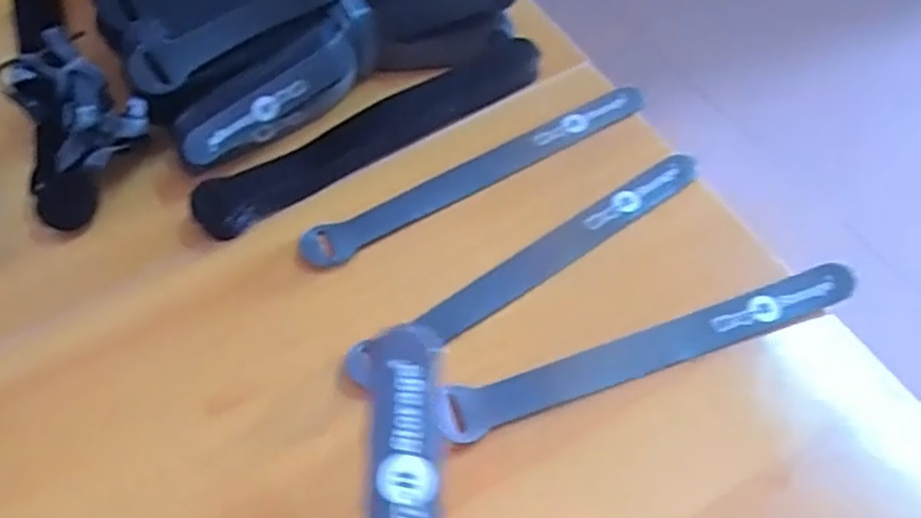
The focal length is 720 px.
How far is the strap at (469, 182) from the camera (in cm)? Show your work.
Opposite edges: (301, 257), (643, 99)
Real size ≈ 19.7 cm
Size in pixels = √((643 - 301)² + (257 - 99)²) = 377 px
Distance from the camera = focal length × real size / size in pixels = 720 × 19.7 / 377 = 37.6 cm
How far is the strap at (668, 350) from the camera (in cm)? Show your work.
Opposite edges: (440, 421), (855, 284)
Real size ≈ 19.1 cm
Size in pixels = √((855 - 440)² + (421 - 284)²) = 437 px
Distance from the camera = focal length × real size / size in pixels = 720 × 19.1 / 437 = 31.5 cm
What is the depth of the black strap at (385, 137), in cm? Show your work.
Opposite edges: (195, 220), (538, 50)
Real size ≈ 20.3 cm
Size in pixels = √((538 - 195)² + (220 - 50)²) = 383 px
Distance from the camera = focal length × real size / size in pixels = 720 × 20.3 / 383 = 38.2 cm
